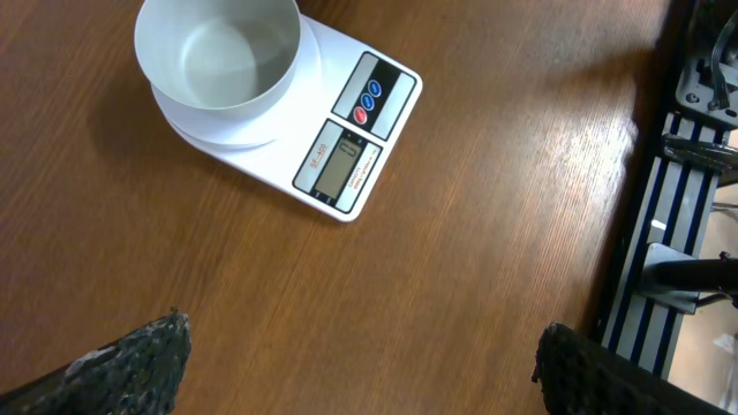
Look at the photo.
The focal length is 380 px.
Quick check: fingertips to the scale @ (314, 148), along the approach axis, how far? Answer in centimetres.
around 24.1 centimetres
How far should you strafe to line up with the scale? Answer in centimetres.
4.7 centimetres to the left
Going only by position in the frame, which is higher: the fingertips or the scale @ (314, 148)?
the scale @ (314, 148)
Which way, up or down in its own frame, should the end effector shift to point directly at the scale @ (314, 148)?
down
